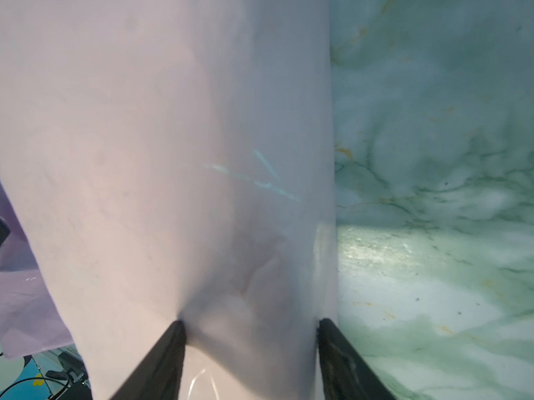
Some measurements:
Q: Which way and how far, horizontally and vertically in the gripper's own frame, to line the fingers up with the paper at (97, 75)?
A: Go 4.1 cm left and 8.8 cm up.
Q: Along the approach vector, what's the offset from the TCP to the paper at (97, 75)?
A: 0.9 cm or so.
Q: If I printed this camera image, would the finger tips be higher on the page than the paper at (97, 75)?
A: No.
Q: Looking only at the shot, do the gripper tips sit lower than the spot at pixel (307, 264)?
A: Yes.
